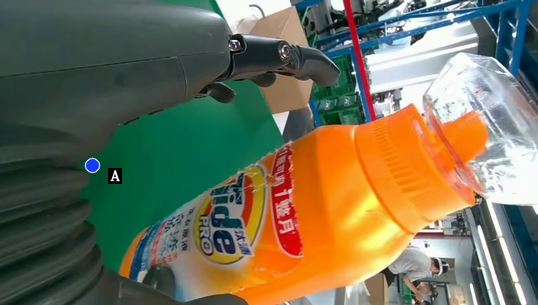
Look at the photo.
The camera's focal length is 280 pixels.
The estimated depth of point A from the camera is 32.2 centimeters.
